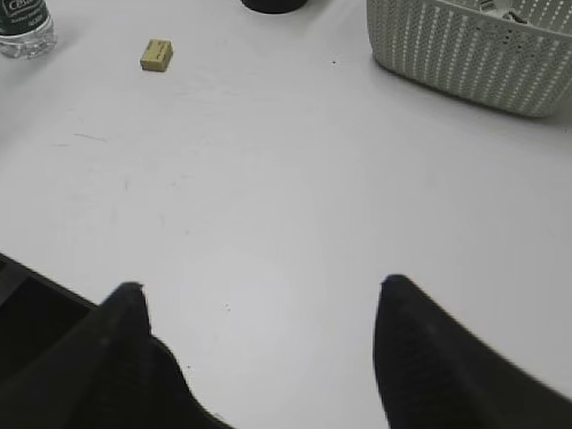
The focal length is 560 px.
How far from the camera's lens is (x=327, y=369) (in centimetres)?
34.4

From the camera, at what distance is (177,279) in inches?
15.08

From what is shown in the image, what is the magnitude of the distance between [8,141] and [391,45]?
13.10 inches

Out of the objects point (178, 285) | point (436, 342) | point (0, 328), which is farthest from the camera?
point (0, 328)

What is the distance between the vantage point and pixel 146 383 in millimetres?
119

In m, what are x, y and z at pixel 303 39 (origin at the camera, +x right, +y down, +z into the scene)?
(0.017, -0.170, 0.546)

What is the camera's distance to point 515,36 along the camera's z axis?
0.415 metres

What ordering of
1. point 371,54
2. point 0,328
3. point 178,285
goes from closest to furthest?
point 178,285 → point 371,54 → point 0,328

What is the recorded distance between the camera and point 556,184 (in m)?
0.433

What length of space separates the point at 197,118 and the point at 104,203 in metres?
0.111

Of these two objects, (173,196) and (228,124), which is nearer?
(173,196)

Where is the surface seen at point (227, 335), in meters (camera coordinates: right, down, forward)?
(-0.037, 0.077, 0.358)

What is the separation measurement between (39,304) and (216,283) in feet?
3.116

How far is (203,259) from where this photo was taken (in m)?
0.392

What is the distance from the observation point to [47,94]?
0.499 meters

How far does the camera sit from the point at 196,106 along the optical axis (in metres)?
0.489

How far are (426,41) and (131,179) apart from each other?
262 millimetres

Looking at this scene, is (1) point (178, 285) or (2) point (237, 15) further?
(2) point (237, 15)

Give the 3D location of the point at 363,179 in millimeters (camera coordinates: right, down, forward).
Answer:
(60, -27, 437)

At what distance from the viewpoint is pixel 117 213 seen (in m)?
0.417

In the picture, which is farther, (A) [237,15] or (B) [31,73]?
(A) [237,15]

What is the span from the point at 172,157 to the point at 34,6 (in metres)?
0.204

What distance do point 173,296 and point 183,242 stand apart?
0.043 m
